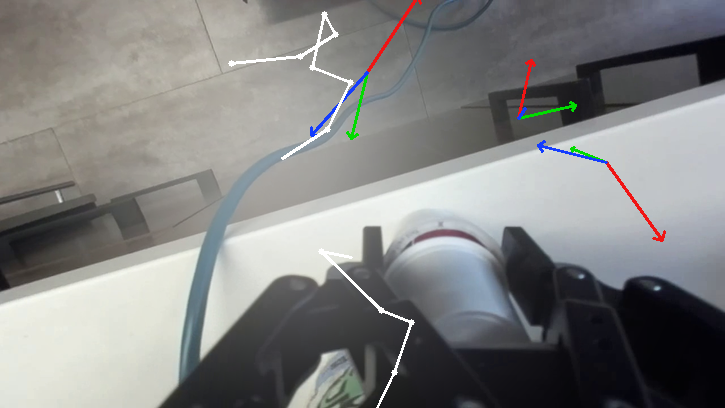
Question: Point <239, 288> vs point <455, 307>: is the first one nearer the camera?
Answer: no

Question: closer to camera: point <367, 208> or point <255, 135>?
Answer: point <367, 208>

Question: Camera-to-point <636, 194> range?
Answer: approx. 8.2 in

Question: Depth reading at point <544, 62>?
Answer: approx. 39.8 in

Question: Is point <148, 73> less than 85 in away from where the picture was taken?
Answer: yes

